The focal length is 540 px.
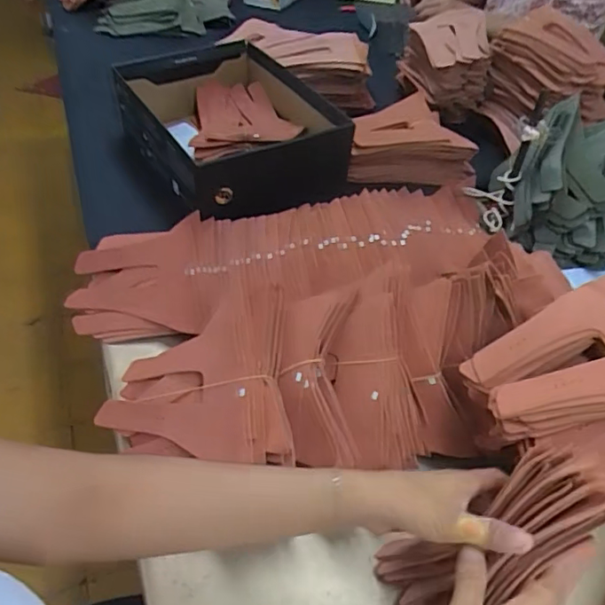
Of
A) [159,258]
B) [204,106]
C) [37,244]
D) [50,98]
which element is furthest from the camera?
[50,98]

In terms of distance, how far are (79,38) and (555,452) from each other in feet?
3.991

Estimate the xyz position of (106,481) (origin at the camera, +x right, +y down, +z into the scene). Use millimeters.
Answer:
(-140, 127, 386)

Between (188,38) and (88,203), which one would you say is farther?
(188,38)

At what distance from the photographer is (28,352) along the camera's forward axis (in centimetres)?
167.4

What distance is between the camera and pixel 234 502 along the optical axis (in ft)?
1.335

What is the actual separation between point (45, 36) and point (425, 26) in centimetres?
181.2

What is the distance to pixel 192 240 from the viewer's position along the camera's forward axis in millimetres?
705

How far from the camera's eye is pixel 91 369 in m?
1.630

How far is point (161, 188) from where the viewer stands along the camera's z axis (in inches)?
32.28

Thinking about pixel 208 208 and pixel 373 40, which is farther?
pixel 373 40

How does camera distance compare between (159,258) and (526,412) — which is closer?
(526,412)

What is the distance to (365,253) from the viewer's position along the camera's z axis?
28.32 inches

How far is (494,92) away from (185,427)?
0.741 m

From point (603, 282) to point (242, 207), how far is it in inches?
18.73

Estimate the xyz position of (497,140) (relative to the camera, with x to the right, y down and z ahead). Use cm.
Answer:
(35.2, -29.3, 98.1)

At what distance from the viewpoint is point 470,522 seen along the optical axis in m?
0.393

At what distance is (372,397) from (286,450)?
0.329ft

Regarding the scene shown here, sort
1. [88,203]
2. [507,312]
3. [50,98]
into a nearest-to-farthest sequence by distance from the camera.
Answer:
[507,312], [88,203], [50,98]

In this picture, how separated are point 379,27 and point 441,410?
3.187 ft

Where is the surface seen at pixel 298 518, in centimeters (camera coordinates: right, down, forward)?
(-0.3, 16.5, 41.4)

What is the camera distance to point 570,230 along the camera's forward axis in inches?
30.12

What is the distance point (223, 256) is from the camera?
0.698 m
